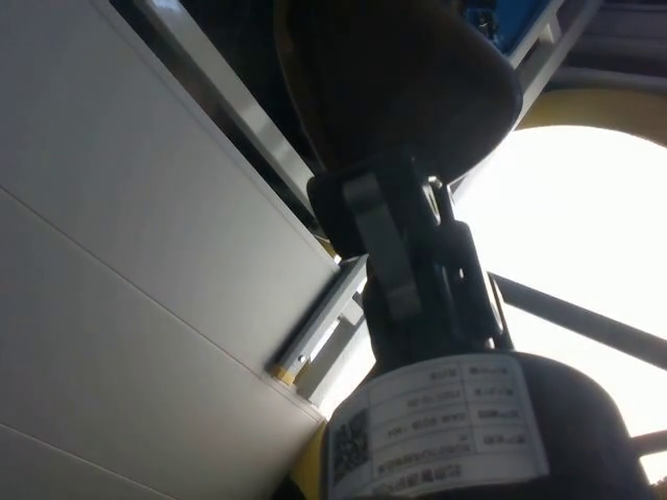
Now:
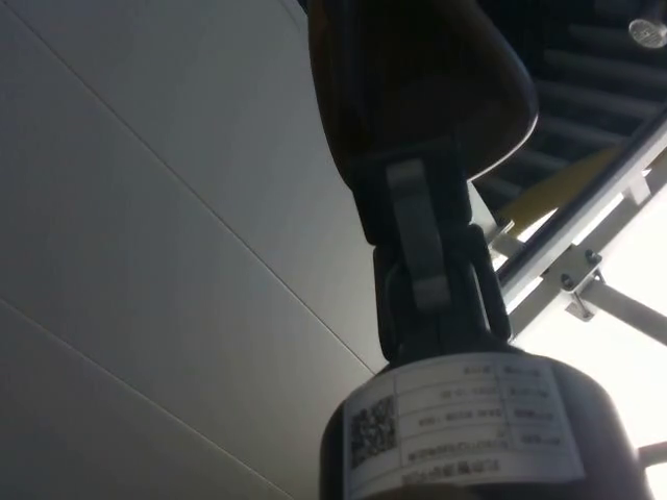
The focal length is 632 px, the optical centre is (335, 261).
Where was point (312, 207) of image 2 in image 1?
[166, 218]
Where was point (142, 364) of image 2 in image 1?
[10, 398]
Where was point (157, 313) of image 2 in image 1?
[19, 344]
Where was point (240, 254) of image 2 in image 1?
[99, 273]
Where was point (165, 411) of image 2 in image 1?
[41, 442]
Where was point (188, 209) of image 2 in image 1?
[38, 235]
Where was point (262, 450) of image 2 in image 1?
[148, 462]
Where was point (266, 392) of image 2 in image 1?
[144, 404]
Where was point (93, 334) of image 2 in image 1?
out of view
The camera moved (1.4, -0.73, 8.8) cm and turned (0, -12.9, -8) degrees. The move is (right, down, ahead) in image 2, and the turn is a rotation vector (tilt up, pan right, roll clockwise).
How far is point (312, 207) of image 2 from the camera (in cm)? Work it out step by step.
Match in image 1: (166, 218)
Lens distortion: small
With the camera's turn undone = (166, 218) rotated by (0, 12.9, 8) degrees = (319, 207)
Disparity in x = 319 - 312 = 7 px, too small to triangulate
Depth ≈ 133.3 cm
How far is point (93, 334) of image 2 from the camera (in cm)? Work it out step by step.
Match in image 1: out of view, so can't triangulate
Depth ≈ 121.4 cm
